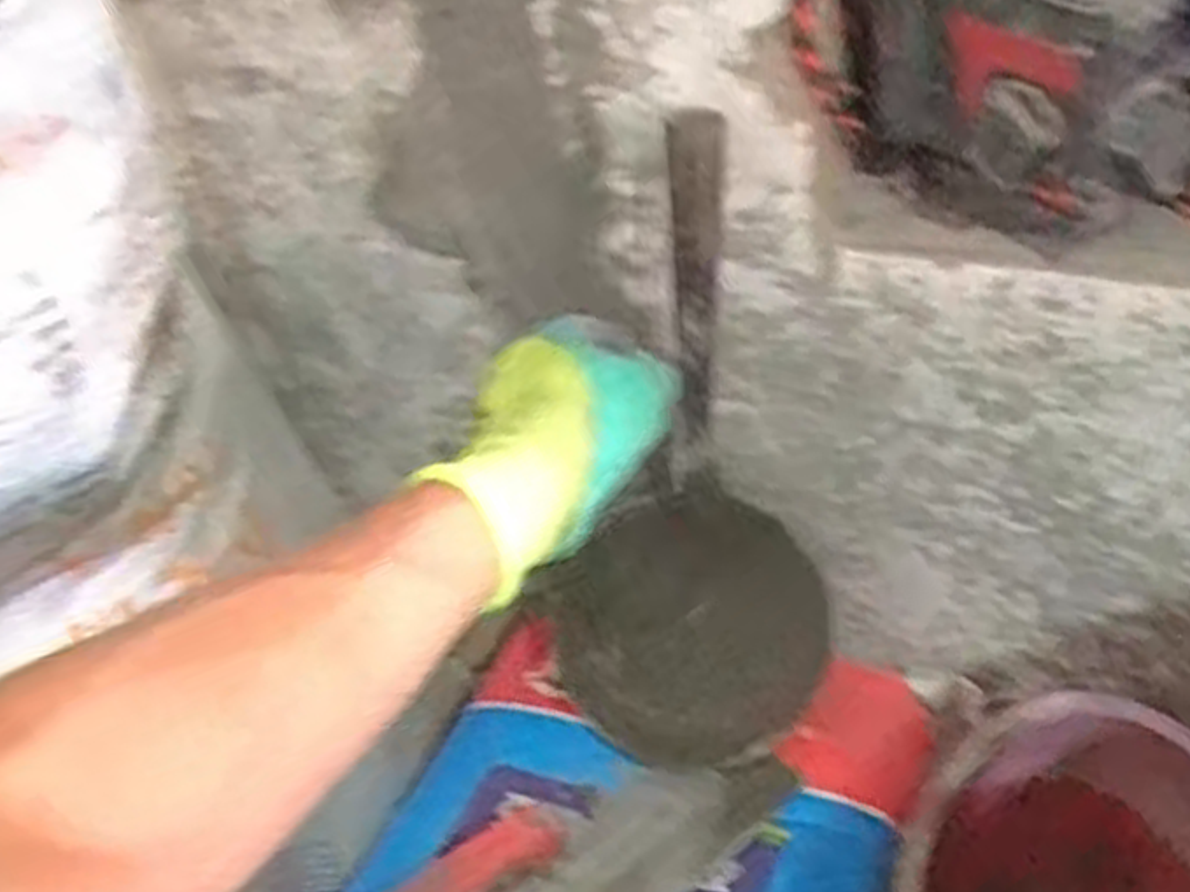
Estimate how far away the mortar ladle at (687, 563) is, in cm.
70.8
